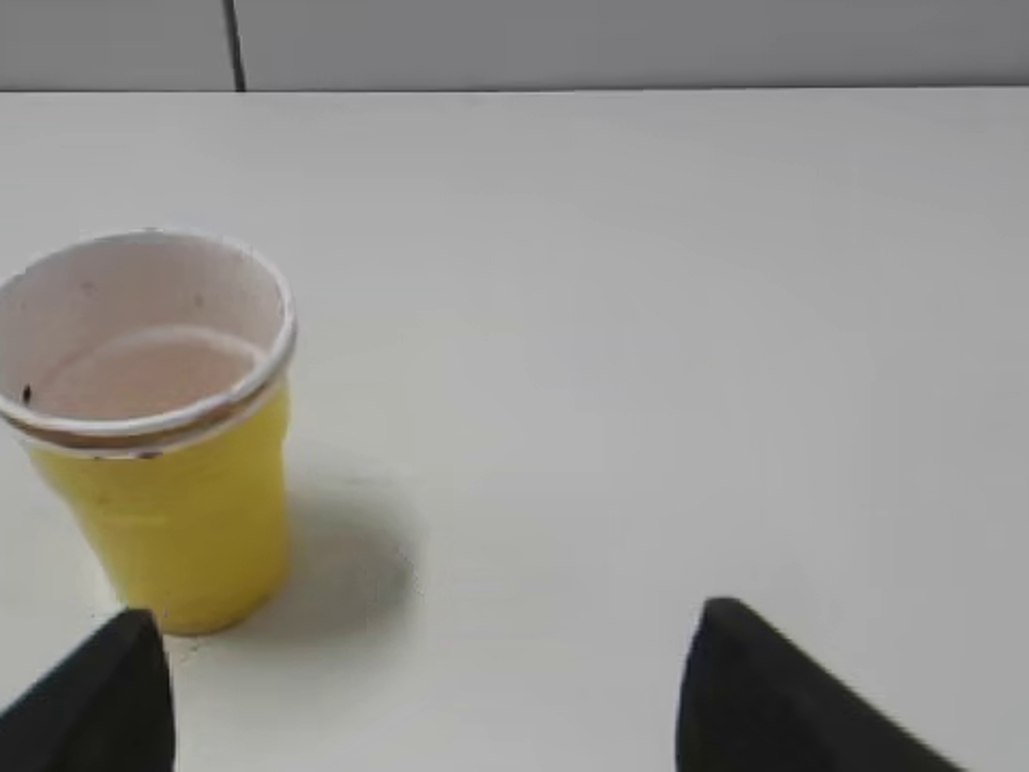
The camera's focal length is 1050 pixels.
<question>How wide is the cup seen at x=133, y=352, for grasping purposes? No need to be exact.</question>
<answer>~6 cm</answer>
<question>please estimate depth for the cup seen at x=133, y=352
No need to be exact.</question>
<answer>~27 cm</answer>
